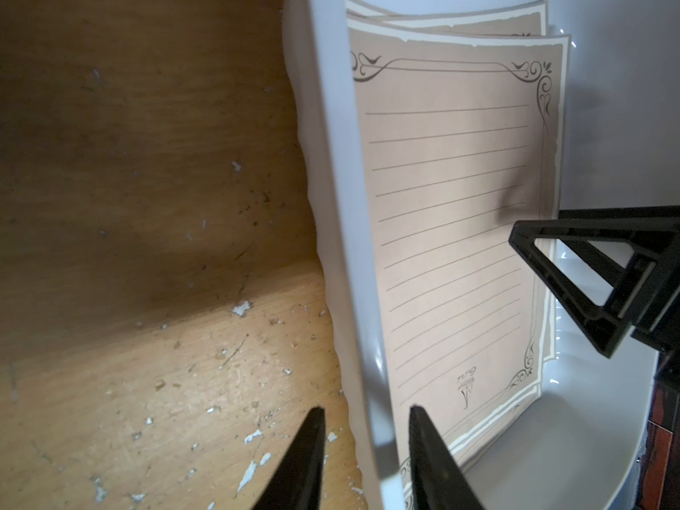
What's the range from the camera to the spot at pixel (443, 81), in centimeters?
14.7 centimeters.

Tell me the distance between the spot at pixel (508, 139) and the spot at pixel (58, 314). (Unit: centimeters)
23.2 centimeters.

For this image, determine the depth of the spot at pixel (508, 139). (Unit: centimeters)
17.7 centimeters.

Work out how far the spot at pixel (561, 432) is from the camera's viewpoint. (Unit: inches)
9.4 inches.

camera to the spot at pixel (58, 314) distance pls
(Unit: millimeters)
103 millimeters.

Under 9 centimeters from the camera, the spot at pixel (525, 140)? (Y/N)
N.

